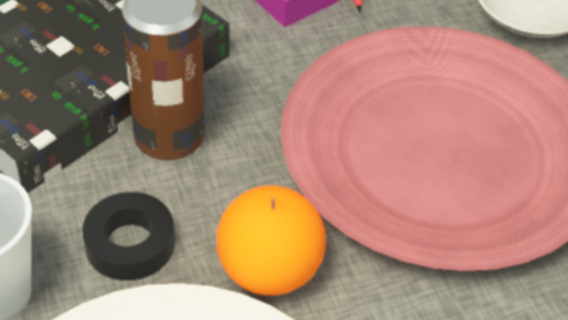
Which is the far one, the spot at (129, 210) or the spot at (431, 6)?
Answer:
the spot at (431, 6)
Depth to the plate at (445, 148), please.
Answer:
80.4 cm
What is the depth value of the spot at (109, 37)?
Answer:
82.3 cm
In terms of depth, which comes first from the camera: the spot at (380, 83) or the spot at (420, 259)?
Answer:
the spot at (420, 259)
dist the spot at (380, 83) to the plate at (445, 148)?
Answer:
7.9 cm
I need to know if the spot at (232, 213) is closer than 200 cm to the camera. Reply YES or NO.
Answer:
YES
